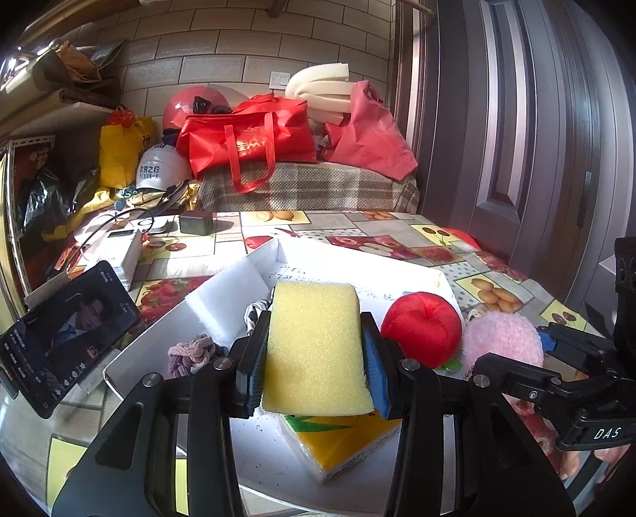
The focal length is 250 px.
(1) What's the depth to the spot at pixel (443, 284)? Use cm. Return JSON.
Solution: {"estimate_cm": 28.9}
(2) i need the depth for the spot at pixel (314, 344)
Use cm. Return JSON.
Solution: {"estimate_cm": 9.4}
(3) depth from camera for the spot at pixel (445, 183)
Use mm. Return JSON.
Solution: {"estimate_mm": 833}
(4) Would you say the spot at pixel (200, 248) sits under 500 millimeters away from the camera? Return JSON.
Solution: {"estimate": true}
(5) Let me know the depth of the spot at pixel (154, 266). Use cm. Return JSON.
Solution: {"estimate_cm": 31.7}
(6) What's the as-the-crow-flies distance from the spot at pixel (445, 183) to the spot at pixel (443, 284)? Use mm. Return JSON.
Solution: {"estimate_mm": 727}
